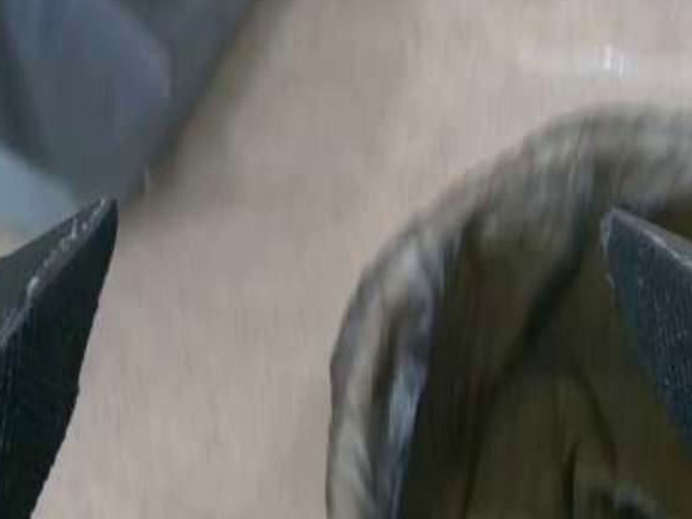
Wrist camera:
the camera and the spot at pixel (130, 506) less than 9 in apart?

No

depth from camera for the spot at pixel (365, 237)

The depth is 623 mm.

